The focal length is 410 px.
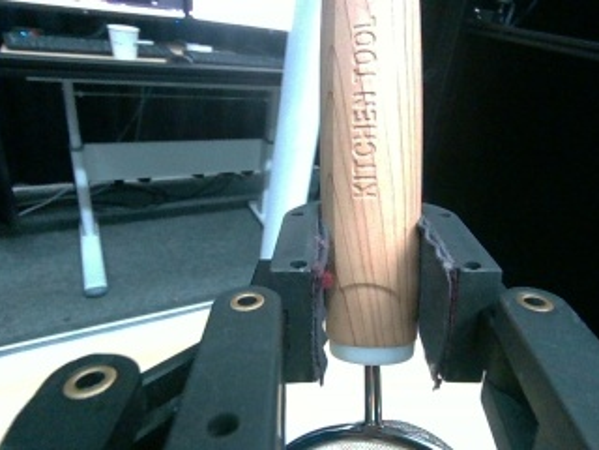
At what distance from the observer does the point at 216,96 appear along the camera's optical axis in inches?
66.99

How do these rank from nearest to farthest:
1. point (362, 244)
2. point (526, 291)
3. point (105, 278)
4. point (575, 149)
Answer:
point (526, 291)
point (362, 244)
point (575, 149)
point (105, 278)

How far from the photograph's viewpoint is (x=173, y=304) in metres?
1.330

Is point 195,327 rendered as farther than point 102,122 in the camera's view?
No

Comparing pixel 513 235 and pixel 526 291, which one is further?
pixel 513 235

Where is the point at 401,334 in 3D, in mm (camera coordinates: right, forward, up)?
(25, 96, -26)

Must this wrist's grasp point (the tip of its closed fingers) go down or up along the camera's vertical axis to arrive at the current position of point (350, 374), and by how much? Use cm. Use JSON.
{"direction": "down", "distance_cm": 17.0}

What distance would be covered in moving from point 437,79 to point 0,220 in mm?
1622

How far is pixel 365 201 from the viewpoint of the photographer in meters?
0.093

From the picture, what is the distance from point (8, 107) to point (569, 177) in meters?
1.975

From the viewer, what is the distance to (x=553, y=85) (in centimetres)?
105.1

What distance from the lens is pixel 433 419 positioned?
1.431 feet

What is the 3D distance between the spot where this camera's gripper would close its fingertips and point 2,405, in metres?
0.443

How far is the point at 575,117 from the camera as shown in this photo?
1.024m

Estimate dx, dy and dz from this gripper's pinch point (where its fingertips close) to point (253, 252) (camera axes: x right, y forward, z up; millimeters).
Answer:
(-198, 1532, -103)

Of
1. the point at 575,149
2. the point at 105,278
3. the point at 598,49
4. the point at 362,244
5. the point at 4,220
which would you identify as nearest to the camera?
the point at 362,244

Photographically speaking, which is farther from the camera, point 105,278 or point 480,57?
point 105,278

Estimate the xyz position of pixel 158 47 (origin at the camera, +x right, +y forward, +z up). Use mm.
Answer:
(-415, 1222, 523)

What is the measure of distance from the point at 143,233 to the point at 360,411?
140.8 cm

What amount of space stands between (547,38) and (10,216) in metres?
1.827

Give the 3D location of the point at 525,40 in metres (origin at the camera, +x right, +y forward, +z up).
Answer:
(0.604, 1.037, 0.494)

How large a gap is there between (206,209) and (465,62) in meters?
1.226

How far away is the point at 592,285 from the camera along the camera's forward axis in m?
1.110

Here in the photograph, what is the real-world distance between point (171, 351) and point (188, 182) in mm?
1668

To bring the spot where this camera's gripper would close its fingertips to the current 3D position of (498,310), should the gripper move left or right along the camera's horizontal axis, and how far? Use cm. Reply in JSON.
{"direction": "right", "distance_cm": 1.7}

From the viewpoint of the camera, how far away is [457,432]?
425mm

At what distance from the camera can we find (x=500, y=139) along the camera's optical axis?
122.6 cm
